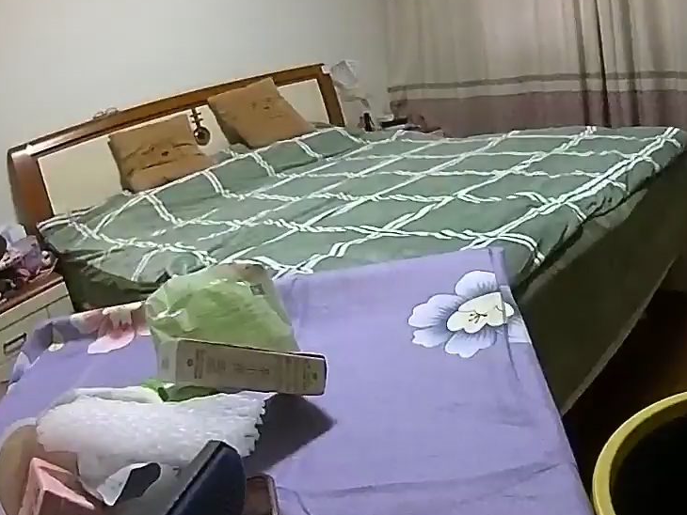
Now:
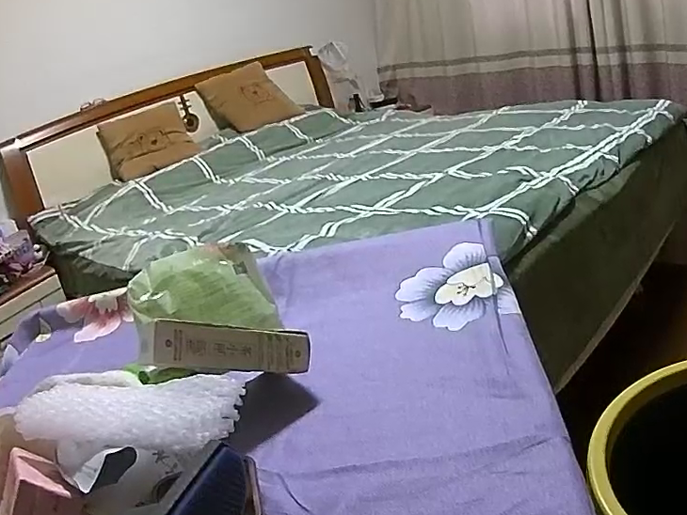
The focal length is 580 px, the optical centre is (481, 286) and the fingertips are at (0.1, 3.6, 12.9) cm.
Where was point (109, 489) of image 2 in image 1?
[132, 502]
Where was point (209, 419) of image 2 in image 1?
[233, 438]
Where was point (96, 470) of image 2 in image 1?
[121, 484]
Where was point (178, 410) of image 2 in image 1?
[202, 428]
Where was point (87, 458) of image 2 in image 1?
[110, 471]
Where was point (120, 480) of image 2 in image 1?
[144, 494]
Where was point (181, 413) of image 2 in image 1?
[205, 432]
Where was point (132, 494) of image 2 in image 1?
[149, 505]
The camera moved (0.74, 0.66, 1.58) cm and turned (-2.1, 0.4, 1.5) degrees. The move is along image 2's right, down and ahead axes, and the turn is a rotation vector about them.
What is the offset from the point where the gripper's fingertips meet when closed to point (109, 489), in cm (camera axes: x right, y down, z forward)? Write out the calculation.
In image 1: (132, 502)
Lens distortion: too large to triangulate
Depth by eye ≈ 24.1 cm
Right of the camera ≈ -19.3 cm
Down from the camera ≈ 10.5 cm
From the fingertips = (right, down, depth) - fingertips = (-19.3, 10.5, 24.1) - (0.1, 3.6, 12.9) = (-19.4, 6.9, 11.2) cm
Would the fingertips close on that exact spot? no
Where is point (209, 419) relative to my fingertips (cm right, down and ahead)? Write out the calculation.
In image 1: (233, 438)
Lens distortion: too large to triangulate
Depth by eye ≈ 28.6 cm
Right of the camera ≈ -14.9 cm
Down from the camera ≈ 7.3 cm
From the fingertips = (right, down, depth) - fingertips = (-14.9, 7.3, 28.6) - (0.1, 3.6, 12.9) = (-15.0, 3.7, 15.7) cm
Would the fingertips close on that exact spot? no
